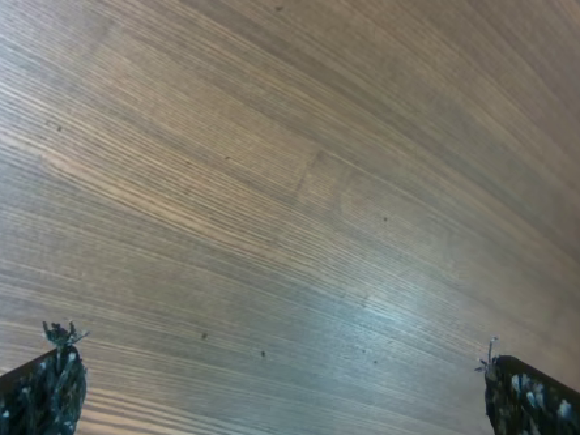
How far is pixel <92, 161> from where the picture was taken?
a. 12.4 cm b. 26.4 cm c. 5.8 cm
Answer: b
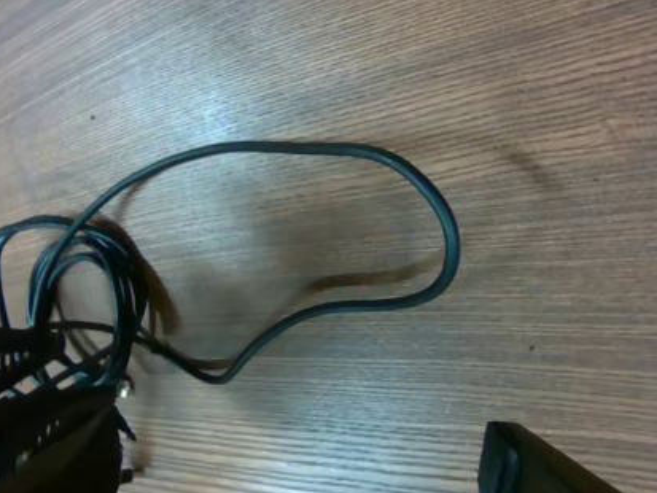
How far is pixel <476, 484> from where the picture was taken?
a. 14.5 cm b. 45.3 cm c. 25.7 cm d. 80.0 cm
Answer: c
